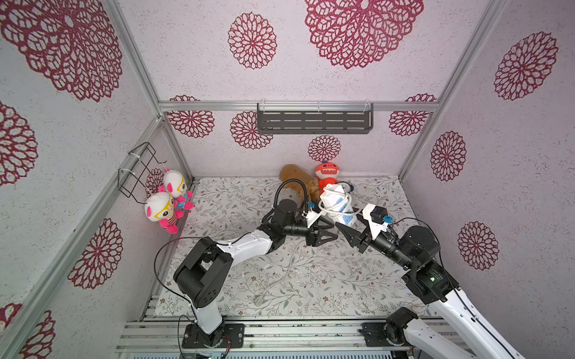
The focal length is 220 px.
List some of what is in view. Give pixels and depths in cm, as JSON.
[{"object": "white plush red striped shirt", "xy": [160, 207], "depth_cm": 86.4}, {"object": "black wire basket", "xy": [143, 157], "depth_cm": 82.0}, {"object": "aluminium base rail", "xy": [341, 337], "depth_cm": 76.7}, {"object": "white plush blue dotted shirt", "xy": [175, 185], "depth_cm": 94.4}]
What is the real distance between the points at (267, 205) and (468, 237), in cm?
83.9
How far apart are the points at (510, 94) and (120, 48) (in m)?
1.259
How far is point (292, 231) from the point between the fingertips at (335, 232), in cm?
15.3
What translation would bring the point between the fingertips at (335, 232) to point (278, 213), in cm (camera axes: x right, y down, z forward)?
-19.1, -7.0, -9.6
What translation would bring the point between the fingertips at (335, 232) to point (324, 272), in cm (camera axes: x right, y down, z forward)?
-1.5, 18.5, 13.8
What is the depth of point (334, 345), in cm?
74.9
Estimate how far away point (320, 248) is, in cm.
97.0
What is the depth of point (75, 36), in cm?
59.2
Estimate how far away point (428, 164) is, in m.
1.070
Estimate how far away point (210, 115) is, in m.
0.999
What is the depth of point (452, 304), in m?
0.460
